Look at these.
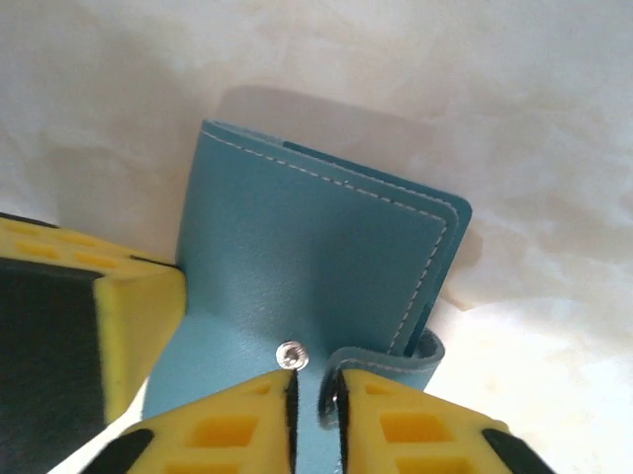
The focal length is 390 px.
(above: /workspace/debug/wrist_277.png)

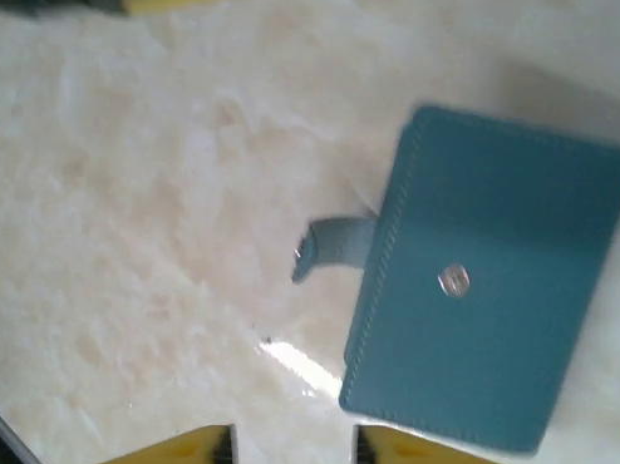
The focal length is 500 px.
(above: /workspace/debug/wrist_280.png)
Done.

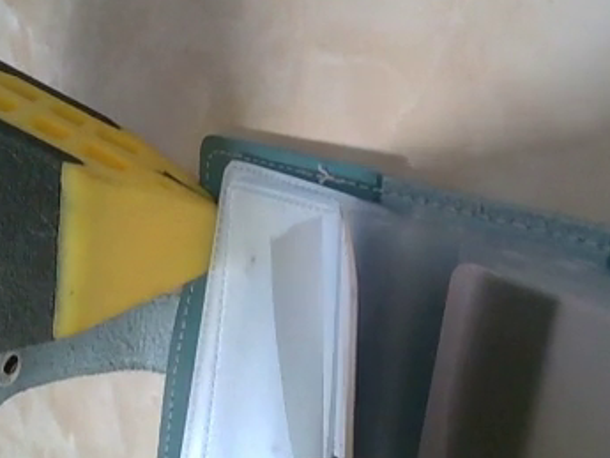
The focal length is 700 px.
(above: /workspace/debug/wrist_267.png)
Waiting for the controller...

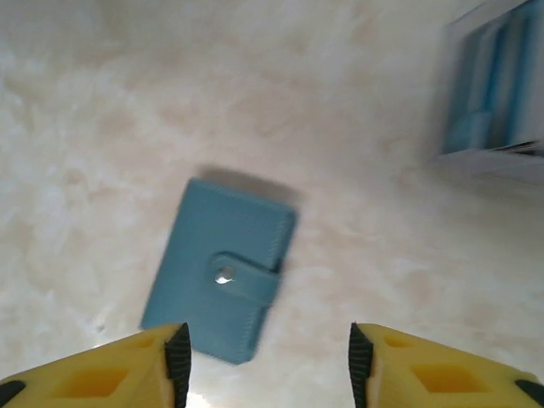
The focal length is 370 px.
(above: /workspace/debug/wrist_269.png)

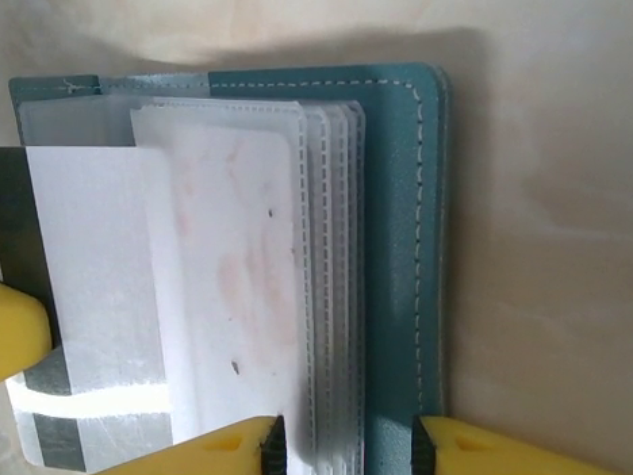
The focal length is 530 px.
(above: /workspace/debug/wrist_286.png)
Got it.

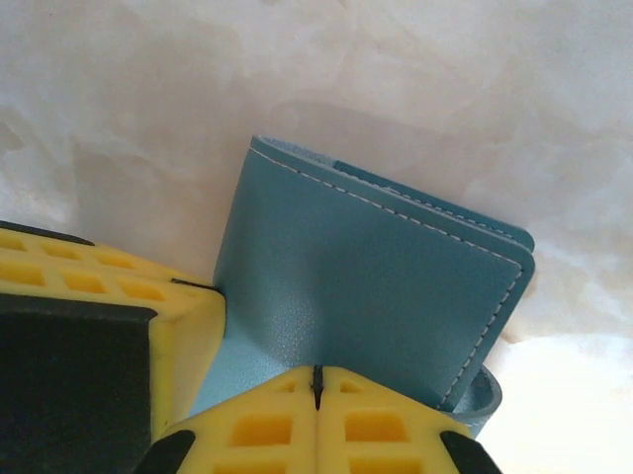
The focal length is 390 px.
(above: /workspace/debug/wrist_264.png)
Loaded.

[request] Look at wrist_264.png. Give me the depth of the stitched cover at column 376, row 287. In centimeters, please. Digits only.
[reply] 8.8
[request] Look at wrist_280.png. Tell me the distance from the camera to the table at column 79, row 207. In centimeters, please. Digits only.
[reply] 29.6
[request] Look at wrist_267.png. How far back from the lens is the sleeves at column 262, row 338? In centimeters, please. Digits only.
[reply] 14.1
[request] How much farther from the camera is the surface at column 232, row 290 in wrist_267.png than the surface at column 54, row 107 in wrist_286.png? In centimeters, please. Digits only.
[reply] 2.2
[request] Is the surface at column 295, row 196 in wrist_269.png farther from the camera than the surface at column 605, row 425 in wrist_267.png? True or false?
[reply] True.
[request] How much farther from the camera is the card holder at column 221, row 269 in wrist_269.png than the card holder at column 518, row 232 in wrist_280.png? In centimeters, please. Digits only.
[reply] 8.0
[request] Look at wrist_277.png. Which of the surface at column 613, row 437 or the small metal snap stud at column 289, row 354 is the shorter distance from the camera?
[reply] small metal snap stud at column 289, row 354
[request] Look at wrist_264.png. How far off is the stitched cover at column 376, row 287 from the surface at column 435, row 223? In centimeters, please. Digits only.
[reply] 1.9
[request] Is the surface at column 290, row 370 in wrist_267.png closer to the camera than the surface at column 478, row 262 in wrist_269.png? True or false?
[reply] True.
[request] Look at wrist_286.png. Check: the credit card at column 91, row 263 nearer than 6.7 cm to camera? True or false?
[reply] False.
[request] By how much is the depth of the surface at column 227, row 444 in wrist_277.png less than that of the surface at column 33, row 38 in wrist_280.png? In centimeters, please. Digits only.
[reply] 24.3
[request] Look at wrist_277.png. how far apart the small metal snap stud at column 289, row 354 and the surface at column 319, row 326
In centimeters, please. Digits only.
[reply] 1.2
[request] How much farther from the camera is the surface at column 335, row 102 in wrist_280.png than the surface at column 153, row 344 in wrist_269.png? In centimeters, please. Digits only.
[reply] 14.1
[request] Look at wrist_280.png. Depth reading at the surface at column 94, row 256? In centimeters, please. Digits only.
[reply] 29.0
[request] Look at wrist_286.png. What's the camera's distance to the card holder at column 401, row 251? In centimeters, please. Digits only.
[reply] 8.8
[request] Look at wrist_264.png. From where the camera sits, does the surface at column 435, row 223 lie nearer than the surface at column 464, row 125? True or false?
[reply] True.
